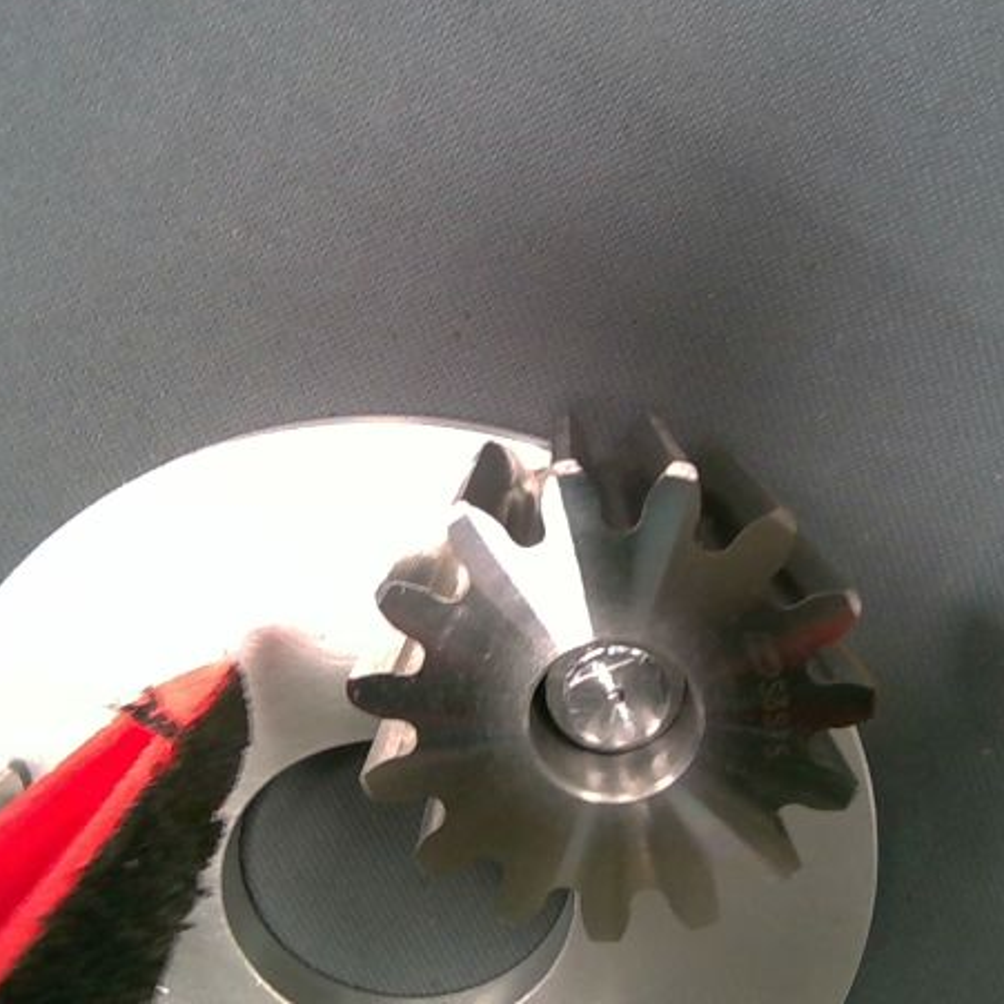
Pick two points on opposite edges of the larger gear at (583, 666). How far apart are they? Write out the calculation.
Real size ~ 4.2 cm
Edges: (434, 553), (780, 816)
Size in the image = sqrt((780 - 434)**2 + (816 - 553)**2) = 435 px
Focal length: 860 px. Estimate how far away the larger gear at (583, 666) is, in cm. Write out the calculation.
Distance from the camera = focal length * real size / size in the image = 860 * 4.2 / 435 = 8.3 cm
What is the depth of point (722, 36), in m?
0.10
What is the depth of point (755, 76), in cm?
10.1
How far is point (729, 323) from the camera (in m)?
0.11
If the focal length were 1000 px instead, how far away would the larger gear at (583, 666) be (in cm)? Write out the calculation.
Distance from the camera = focal length * real size / size in the image = 1000 * 4.2 / 435 = 9.7 cm
